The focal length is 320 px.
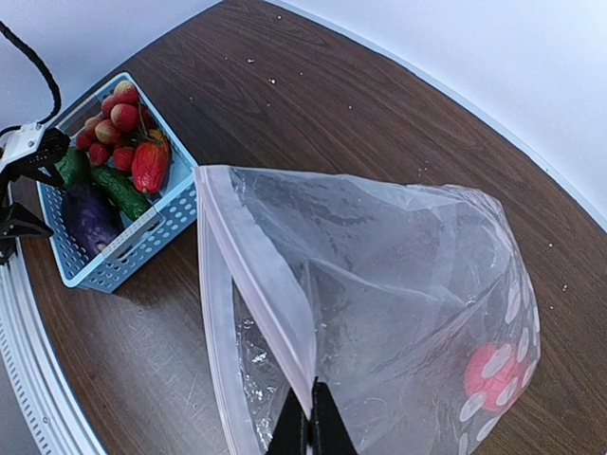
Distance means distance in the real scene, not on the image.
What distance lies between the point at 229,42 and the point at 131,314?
51.3cm

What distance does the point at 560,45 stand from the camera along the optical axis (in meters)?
0.261

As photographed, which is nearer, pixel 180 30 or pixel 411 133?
pixel 411 133

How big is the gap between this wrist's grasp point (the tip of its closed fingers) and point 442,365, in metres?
0.264

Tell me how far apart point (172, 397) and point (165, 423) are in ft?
0.112

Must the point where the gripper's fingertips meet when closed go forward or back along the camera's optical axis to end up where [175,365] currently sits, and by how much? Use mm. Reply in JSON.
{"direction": "forward", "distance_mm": 232}

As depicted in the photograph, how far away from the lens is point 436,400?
28.5 centimetres

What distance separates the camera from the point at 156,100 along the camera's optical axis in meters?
0.501

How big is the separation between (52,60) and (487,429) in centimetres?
95.5

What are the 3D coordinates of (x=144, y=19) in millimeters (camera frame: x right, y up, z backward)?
(-368, 465, -557)

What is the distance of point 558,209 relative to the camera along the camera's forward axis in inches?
13.88

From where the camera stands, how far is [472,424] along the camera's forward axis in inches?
10.69

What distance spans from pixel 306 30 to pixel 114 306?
566 mm

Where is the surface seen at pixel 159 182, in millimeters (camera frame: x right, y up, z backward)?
(-196, 57, -393)

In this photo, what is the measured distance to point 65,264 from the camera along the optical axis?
30.5 centimetres

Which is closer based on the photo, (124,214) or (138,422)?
(138,422)

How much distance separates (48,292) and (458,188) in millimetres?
606

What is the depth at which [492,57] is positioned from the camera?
1.165 feet

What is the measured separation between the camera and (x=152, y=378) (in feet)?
1.045

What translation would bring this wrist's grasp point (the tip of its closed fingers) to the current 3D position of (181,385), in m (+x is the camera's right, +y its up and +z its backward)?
(-0.145, -0.126, -0.222)

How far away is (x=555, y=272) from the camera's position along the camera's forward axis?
1.053 ft

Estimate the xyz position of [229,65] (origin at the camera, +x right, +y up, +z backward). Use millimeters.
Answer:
(-141, 285, -514)

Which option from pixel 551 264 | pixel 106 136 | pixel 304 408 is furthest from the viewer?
pixel 106 136

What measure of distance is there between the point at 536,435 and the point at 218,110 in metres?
0.623

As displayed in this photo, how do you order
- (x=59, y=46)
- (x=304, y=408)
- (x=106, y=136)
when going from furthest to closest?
(x=59, y=46) → (x=106, y=136) → (x=304, y=408)

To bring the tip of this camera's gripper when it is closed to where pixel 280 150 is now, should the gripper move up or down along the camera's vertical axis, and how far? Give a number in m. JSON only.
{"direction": "up", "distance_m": 0.156}

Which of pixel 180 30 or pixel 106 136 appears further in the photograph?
pixel 180 30
